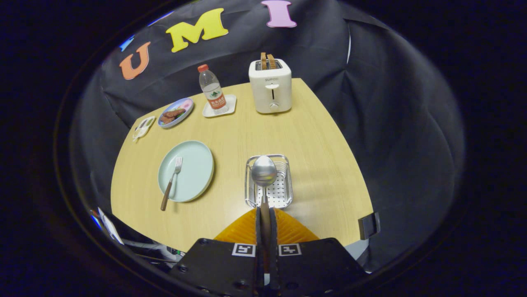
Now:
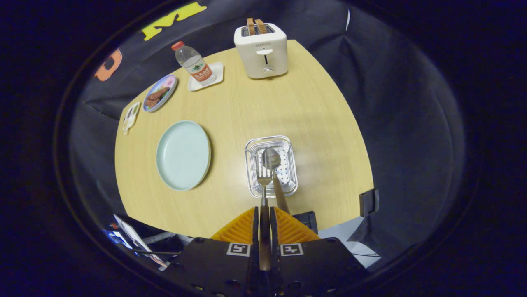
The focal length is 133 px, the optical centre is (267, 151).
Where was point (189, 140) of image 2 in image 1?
[194, 159]
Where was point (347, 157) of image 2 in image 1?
[344, 184]
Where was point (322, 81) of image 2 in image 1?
[321, 117]
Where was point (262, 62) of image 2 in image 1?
[270, 97]
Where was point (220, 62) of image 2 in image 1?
[234, 95]
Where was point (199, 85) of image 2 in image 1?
[213, 113]
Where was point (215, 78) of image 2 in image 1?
[227, 109]
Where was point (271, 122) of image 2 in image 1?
[273, 152]
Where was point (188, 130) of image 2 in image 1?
[196, 149]
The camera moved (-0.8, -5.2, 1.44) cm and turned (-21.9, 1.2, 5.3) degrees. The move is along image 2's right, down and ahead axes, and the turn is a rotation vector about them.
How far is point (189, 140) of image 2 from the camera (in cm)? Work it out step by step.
Same point in image 1: (194, 159)
Lens distortion: too large to triangulate
Estimated depth ≈ 32.4 cm
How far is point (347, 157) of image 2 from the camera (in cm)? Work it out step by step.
Same point in image 1: (344, 184)
Lens distortion: too large to triangulate
Estimated depth ≈ 28.6 cm
